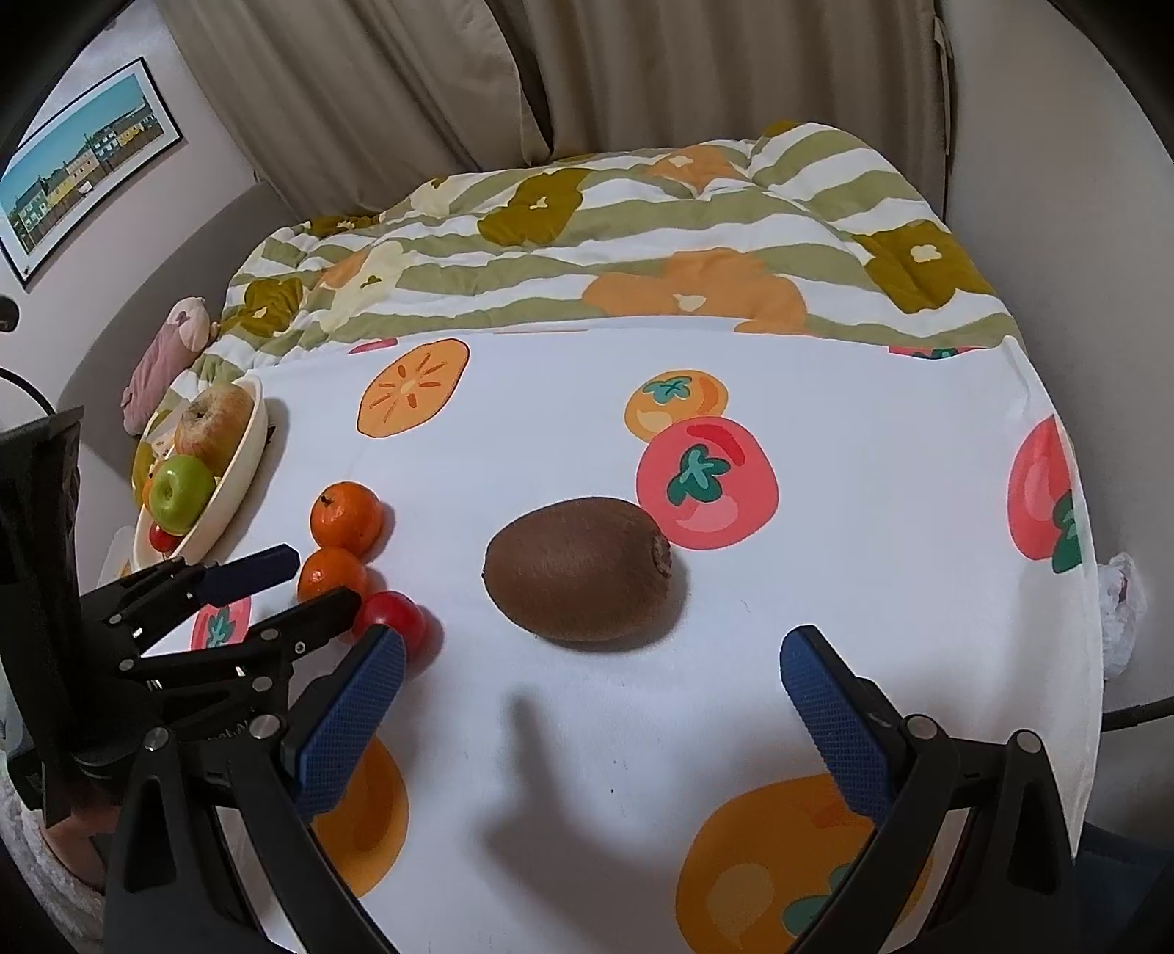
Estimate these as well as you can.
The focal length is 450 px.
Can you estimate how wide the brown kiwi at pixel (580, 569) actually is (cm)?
roughly 6.3 cm
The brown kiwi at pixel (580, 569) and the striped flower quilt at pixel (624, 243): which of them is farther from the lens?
the striped flower quilt
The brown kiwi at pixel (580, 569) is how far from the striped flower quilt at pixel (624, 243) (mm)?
roughly 623 mm
